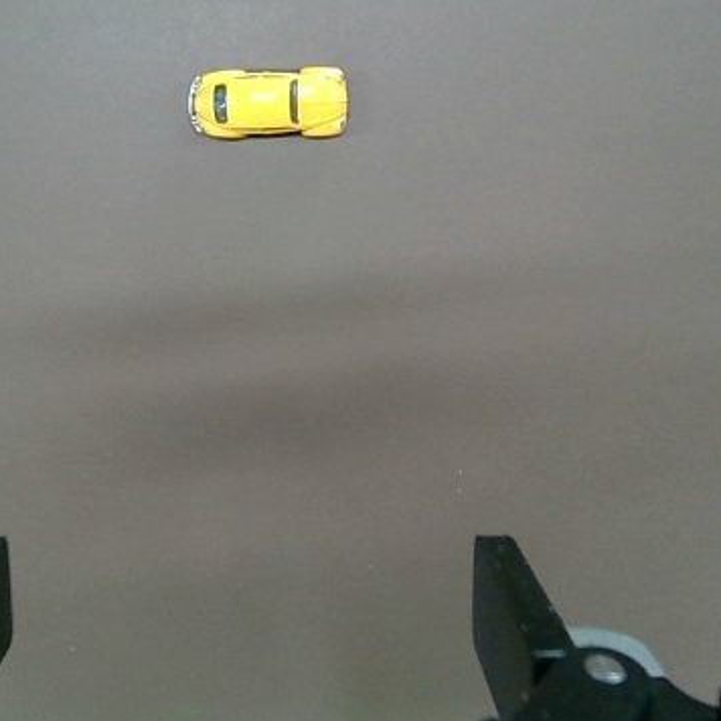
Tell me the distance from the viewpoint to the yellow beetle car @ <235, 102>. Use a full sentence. The camera is separated from the yellow beetle car @ <235, 102> by 530 millimetres.
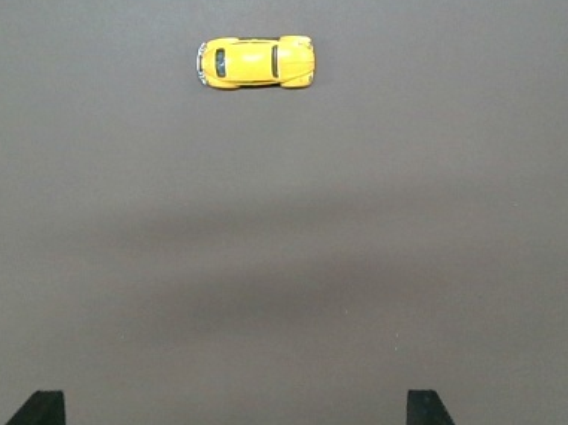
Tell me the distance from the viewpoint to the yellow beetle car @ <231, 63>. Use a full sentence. The camera is separated from the yellow beetle car @ <231, 63> by 527 millimetres.
